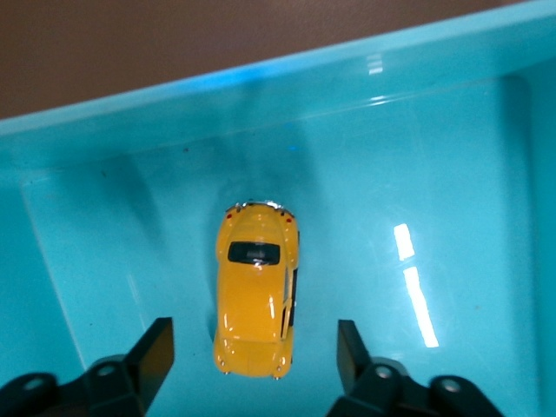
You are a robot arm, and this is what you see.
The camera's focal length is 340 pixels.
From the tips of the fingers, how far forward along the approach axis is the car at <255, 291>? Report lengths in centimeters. That'd be 1.3 centimeters.
